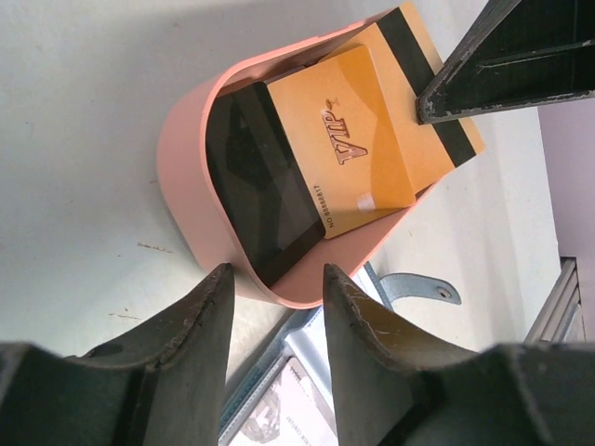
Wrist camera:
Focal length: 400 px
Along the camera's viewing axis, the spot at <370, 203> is 8 inches out.
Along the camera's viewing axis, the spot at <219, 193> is 7 inches out.
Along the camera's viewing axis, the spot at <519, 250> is 19 inches out.
